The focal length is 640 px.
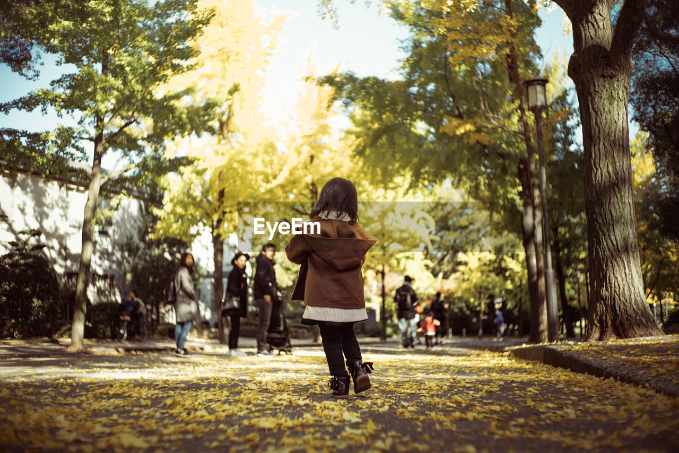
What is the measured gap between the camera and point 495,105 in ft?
46.8

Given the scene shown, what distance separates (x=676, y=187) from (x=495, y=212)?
5.98 m

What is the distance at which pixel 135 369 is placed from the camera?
8602 millimetres

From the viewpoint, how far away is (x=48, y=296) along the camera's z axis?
1762cm

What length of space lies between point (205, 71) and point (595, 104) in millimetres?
11137

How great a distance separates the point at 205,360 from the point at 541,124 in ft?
28.4

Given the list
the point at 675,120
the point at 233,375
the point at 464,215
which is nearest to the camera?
the point at 233,375

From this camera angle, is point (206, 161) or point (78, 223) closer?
point (206, 161)

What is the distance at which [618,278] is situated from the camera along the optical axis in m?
8.62

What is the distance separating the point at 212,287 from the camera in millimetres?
35375

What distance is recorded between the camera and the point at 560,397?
5137mm

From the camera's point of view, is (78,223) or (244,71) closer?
(244,71)

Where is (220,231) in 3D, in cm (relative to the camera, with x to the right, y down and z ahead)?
(-337, 14, 1809)

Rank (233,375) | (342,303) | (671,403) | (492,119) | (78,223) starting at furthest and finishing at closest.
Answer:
1. (78,223)
2. (492,119)
3. (233,375)
4. (342,303)
5. (671,403)

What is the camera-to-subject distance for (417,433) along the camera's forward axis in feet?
12.2

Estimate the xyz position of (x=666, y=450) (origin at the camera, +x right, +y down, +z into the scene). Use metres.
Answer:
(1.52, 1.04, 2.98)

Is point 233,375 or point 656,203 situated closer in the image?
point 233,375

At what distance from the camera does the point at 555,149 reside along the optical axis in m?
15.3

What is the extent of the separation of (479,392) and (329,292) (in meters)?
1.64

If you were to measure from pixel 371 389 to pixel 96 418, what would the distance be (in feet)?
8.93

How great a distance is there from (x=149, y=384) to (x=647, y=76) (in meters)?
15.8

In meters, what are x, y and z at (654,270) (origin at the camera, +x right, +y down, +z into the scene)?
(11.18, 1.55, 22.67)

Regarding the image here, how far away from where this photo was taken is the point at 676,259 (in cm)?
2111
